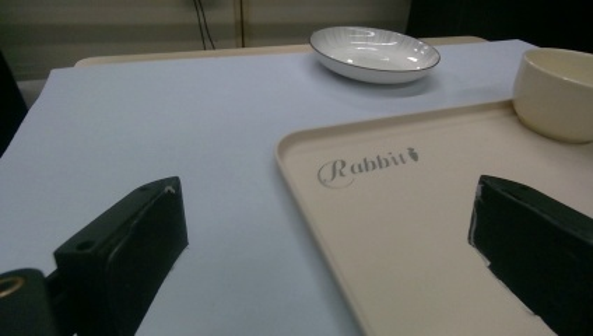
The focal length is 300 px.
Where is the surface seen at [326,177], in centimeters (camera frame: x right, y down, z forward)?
(2.4, 0.7, 24.6)

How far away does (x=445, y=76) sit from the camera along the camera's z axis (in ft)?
1.431

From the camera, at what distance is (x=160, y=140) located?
0.914 feet

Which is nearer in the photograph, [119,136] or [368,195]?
[368,195]

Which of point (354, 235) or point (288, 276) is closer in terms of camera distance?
point (288, 276)

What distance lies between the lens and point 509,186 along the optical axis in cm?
8.0

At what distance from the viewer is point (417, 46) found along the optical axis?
0.450 m

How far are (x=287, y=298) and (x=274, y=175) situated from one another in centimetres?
10.6

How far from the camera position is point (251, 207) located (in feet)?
0.728

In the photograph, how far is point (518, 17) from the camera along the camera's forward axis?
100.9 cm

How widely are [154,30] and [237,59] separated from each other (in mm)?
1134

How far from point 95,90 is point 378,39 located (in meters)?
0.402

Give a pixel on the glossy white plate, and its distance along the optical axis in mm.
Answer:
(375, 53), 467 mm

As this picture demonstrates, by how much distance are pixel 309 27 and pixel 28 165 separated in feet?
5.036

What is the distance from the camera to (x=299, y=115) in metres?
0.328

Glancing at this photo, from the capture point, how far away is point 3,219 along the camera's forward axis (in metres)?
0.202

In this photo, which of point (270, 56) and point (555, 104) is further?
point (270, 56)

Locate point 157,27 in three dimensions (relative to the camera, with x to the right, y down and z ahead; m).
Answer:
(-0.611, -0.618, 1.322)
